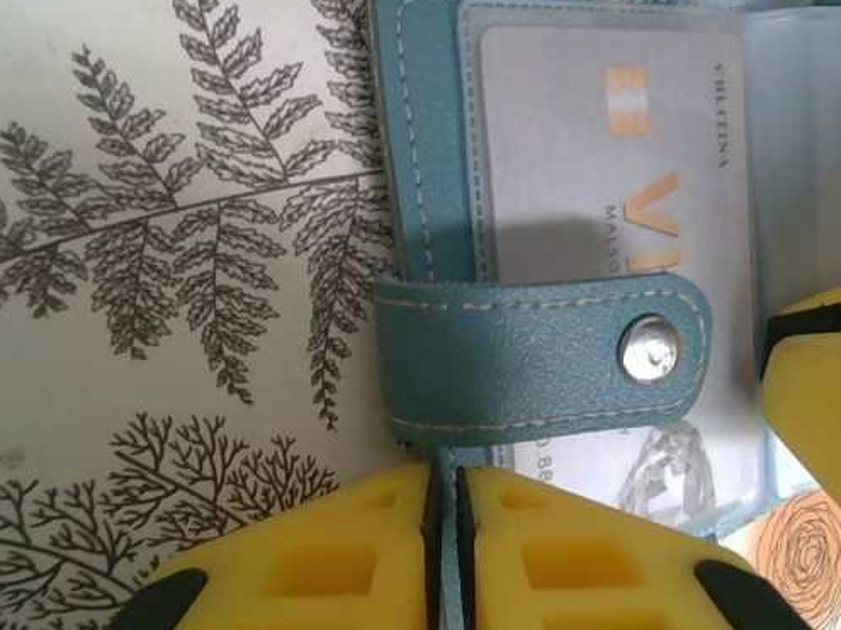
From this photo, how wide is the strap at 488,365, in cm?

Close to 2.0 centimeters.

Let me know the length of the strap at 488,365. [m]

Best guess, 0.047 meters.

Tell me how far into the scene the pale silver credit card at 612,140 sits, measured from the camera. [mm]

Somewhere near 106 millimeters.

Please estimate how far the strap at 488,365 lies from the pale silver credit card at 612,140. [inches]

Roughly 1.7 inches.

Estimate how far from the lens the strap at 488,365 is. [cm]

That's 8.6 centimeters.

